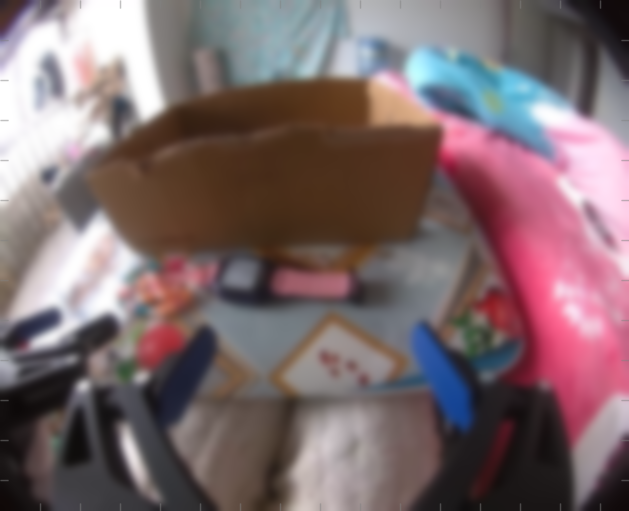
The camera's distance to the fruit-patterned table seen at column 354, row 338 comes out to 0.16 m.
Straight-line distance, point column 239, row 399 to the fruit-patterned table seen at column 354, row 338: 0.10 m.
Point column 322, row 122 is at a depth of 0.32 m.
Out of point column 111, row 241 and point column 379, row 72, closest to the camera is point column 111, row 241.
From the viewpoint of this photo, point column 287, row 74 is 1.62 m away.
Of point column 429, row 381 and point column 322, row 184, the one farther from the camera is point column 322, row 184.
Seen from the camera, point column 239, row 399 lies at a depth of 0.15 m.
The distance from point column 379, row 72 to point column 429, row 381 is 1.02 m.
